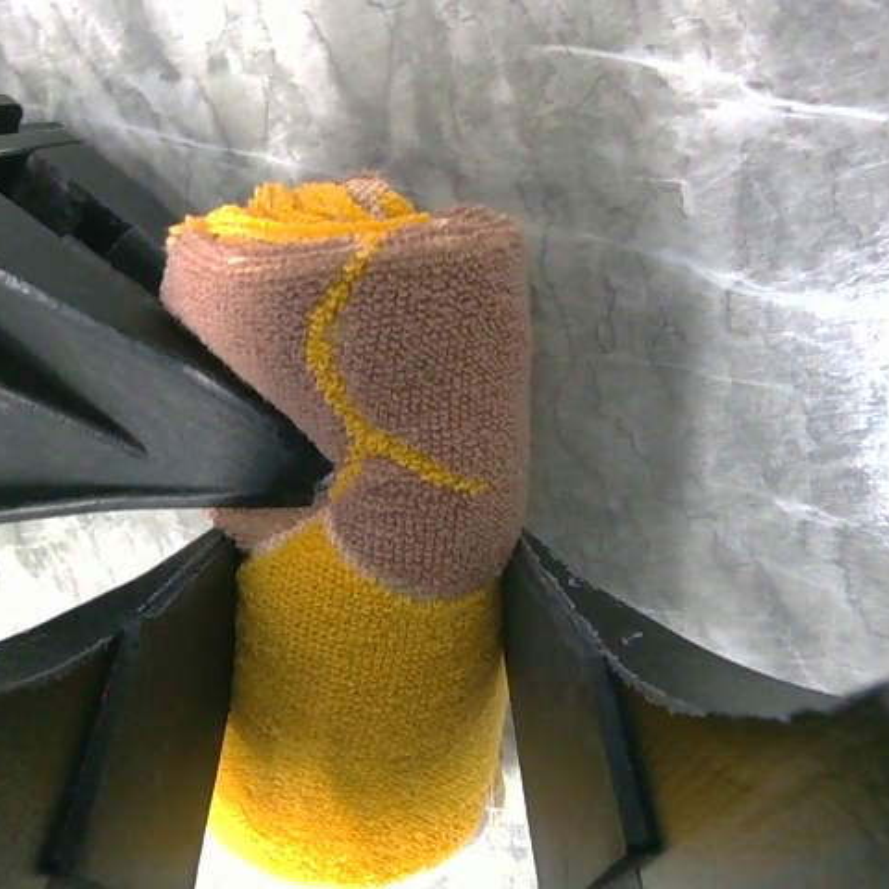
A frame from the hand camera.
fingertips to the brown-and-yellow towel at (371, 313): 0.057 m.
